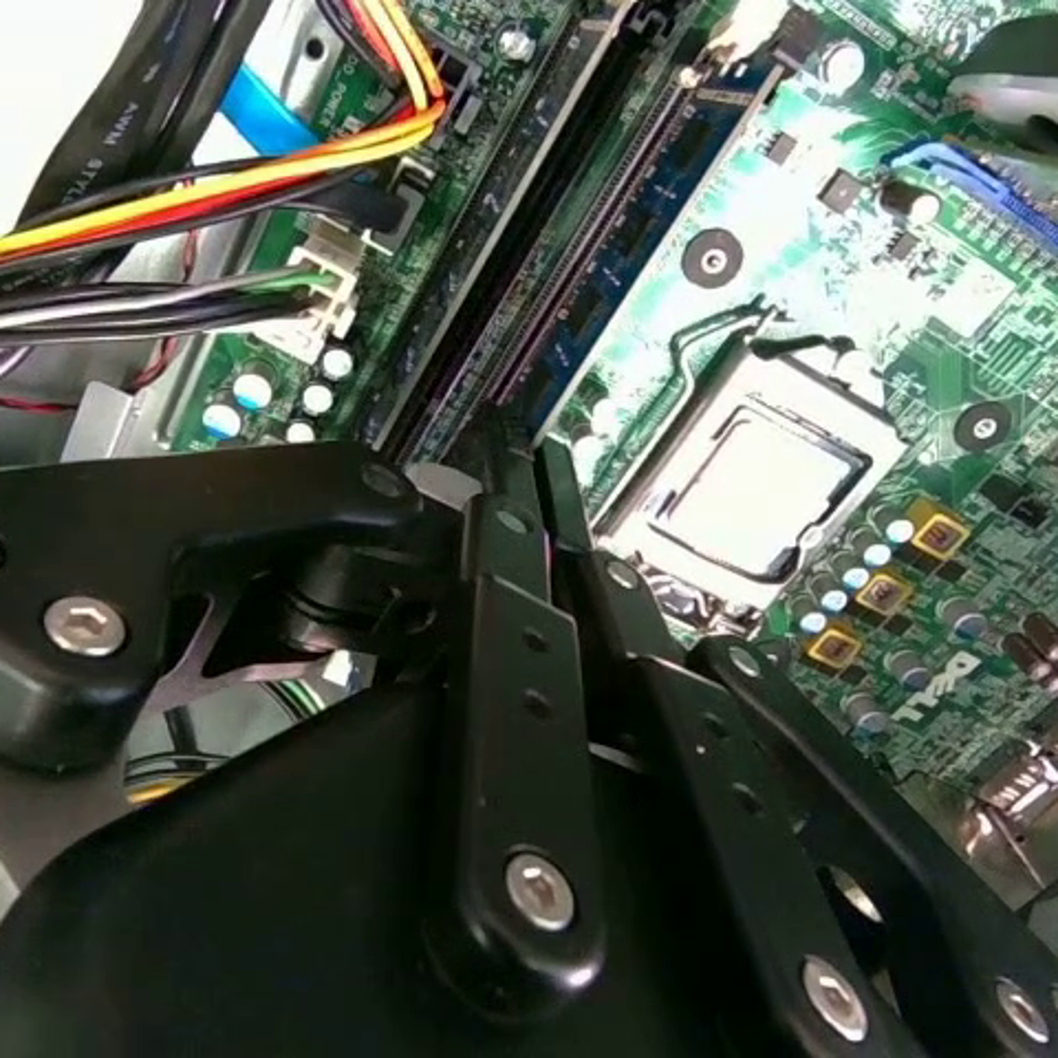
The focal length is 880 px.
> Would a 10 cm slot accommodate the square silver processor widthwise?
yes
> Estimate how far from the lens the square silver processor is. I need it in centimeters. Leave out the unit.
18.9
